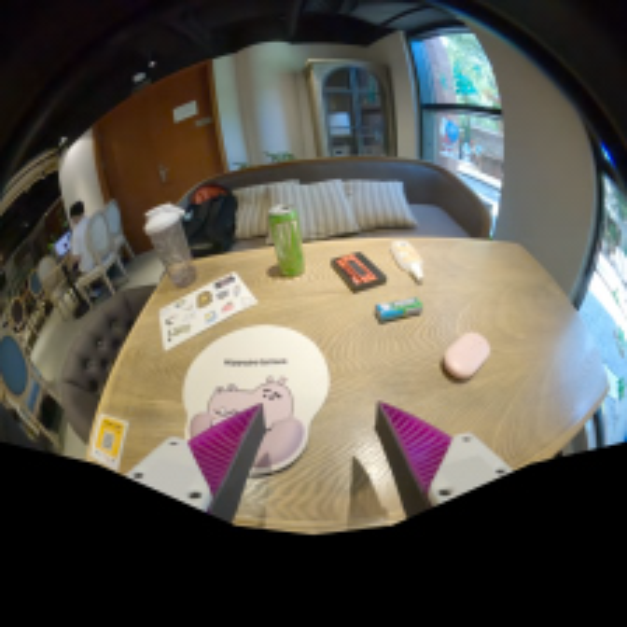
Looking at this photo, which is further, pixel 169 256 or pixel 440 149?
pixel 440 149

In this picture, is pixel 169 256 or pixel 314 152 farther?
pixel 314 152

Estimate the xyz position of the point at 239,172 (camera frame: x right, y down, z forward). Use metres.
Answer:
(-0.513, -0.967, 1.428)

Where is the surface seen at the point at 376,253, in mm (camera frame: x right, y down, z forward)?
(154, -146, 578)

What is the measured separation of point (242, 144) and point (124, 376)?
288.9cm

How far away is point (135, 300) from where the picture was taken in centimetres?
71.2

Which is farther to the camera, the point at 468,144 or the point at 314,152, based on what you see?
the point at 314,152

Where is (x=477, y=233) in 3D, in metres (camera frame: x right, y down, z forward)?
(0.851, -0.412, 1.017)

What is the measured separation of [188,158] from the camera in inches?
90.68

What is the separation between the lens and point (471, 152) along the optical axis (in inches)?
50.59

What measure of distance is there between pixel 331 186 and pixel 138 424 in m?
1.40

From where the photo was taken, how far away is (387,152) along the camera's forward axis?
2.28m

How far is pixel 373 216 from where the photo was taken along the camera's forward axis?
114.4cm

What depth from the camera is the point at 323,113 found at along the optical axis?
1838 mm

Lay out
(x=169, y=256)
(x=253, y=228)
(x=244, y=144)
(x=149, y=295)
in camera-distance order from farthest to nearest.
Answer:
(x=244, y=144) → (x=253, y=228) → (x=149, y=295) → (x=169, y=256)

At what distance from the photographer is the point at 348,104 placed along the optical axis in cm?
178.2

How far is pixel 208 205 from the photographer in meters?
1.32

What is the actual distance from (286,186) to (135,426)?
1368 mm

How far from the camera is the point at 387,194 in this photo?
120.1cm

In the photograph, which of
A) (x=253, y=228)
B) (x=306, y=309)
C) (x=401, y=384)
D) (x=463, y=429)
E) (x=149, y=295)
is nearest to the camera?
(x=463, y=429)

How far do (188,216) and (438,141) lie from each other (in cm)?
219.6

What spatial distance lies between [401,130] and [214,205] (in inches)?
79.98

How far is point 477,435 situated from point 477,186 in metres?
2.00
